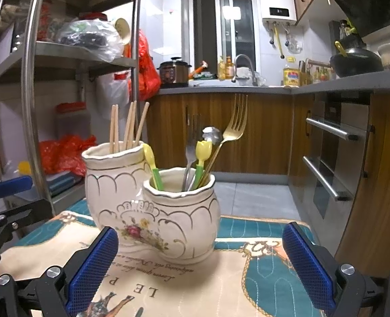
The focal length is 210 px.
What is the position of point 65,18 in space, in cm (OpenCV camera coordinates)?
(-64.6, -70.8, 70.4)

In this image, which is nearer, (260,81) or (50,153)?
(50,153)

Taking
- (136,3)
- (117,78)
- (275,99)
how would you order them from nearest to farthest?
(136,3) → (117,78) → (275,99)

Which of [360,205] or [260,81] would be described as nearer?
[360,205]

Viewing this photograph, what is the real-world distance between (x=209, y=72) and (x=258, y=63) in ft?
1.73

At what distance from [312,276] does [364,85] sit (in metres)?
0.58

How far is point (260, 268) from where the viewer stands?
210mm

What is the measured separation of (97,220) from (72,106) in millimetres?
768

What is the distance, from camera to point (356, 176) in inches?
19.46

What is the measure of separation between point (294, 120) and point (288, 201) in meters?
0.61

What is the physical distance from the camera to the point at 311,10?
1.19 m

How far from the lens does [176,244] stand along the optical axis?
0.20 m

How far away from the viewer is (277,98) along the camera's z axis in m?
1.43

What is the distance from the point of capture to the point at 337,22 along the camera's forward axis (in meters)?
1.21

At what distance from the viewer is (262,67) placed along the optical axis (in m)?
1.87

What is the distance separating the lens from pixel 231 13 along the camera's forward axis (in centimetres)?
187.7

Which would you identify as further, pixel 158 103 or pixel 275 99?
pixel 158 103

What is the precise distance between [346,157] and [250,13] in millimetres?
2039

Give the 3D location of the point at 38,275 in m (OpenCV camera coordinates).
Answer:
(-0.205, 0.145, 0.177)

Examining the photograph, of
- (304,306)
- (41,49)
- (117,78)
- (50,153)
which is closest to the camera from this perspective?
(304,306)

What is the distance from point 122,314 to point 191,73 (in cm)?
224.1

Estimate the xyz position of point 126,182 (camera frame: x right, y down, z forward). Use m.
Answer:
(-0.076, 0.025, 0.219)

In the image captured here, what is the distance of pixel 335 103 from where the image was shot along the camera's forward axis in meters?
0.66
